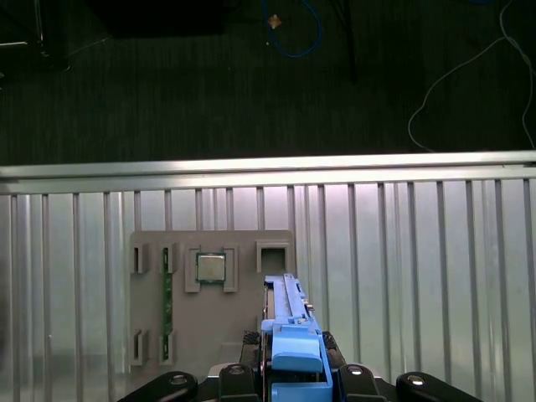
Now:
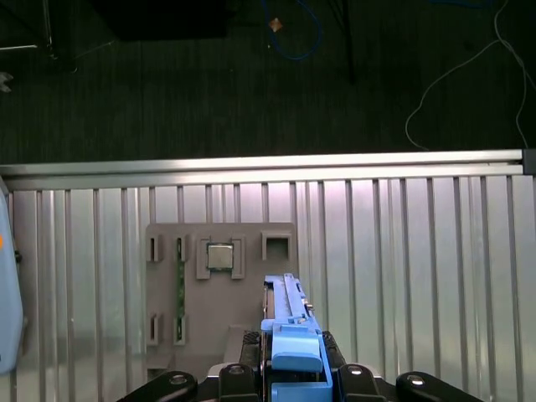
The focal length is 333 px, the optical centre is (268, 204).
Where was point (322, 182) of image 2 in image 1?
[322, 185]
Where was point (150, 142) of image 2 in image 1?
[145, 143]
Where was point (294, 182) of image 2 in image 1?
[292, 186]
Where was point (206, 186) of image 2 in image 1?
[196, 190]
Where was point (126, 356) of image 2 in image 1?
[108, 376]
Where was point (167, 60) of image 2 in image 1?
[162, 58]
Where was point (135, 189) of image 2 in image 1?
[118, 194]
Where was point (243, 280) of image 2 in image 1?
[236, 294]
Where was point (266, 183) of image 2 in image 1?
[262, 187]
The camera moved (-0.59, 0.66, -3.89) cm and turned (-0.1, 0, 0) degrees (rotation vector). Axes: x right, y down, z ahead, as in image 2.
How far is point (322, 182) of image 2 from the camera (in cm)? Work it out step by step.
In image 1: (322, 185)
Lens distortion: small
With the camera's turn undone = (322, 185) rotated by (0.1, 0, 0) degrees = (322, 184)
Disparity in y = 184 − 182 = 2 px, too small to triangulate
Estimated depth ≈ 47.5 cm
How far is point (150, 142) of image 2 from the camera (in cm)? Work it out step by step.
In image 1: (145, 143)
Lens distortion: small
With the camera's turn undone = (145, 143) rotated by (0.1, 0, 0) degrees = (145, 142)
Disparity in x = 145 − 150 = -5 px, too small to triangulate
Estimated depth ≈ 129.4 cm
